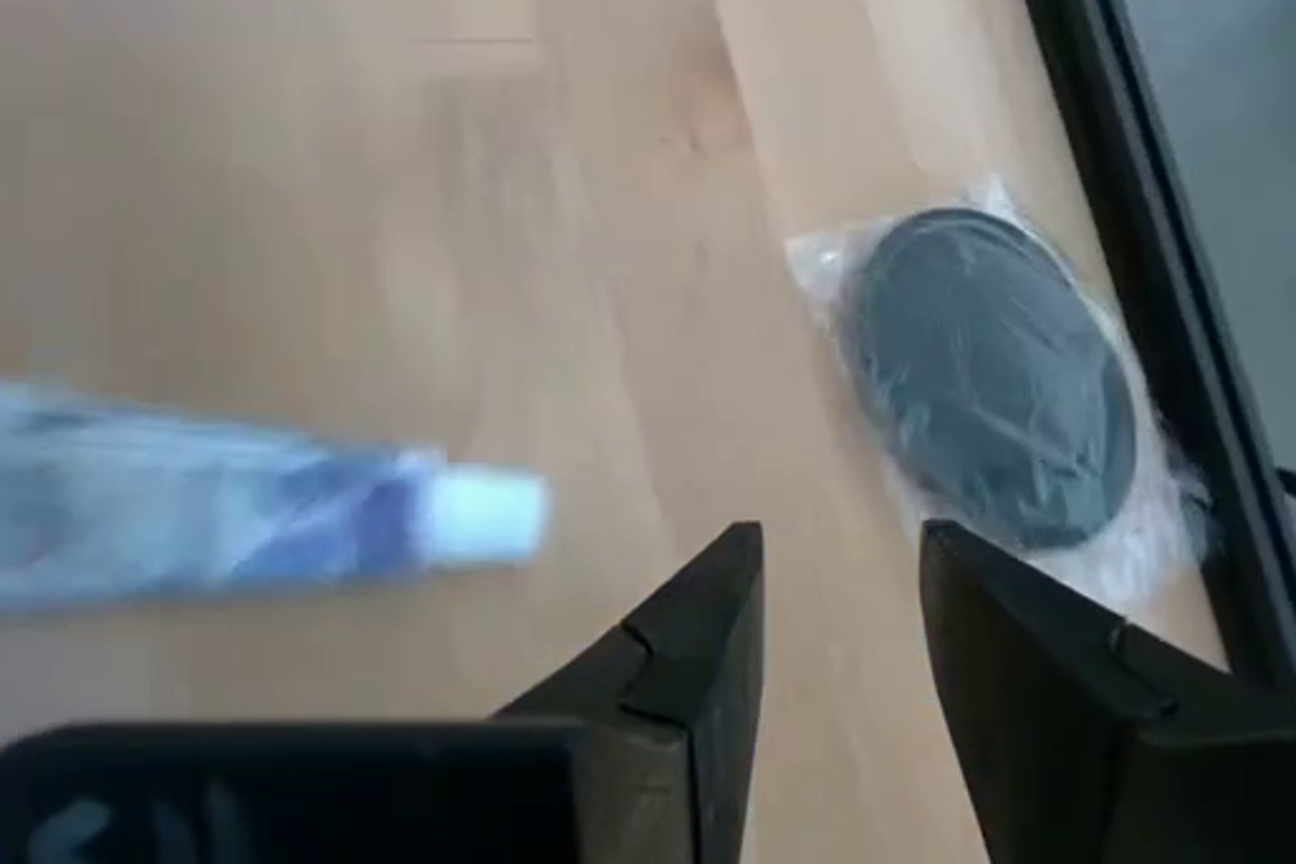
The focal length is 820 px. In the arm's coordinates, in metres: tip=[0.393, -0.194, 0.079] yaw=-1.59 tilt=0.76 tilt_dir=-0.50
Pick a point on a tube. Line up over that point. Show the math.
Tube: pixel (226, 516)
Spot straight below the gripper: (660, 594)
Error right in the picture ≈ -0.081 m
Error up in the picture ≈ 0.008 m
Picture right, in the arm's axes = (cos(yaw), sin(yaw)) = (cos(-1.59), sin(-1.59)) = (-0.019, -1.000)
Picture up, in the arm's axes = (-sin(yaw), cos(yaw)) = (1.000, -0.019)
Move = error right × picture right + error up × picture up = -0.081 × (-0.019, -1.000) + 0.008 × (1.000, -0.019) = (0.010, 0.081) m
New position = tip + move = (0.393, -0.194) + (0.010, 0.081) = (0.403, -0.113) m
Length of the move = √(0.010² + 0.081²) = 0.082 m
Lined up before moving (within 0.02 m)? 0.082 ≥ 0.02, so no
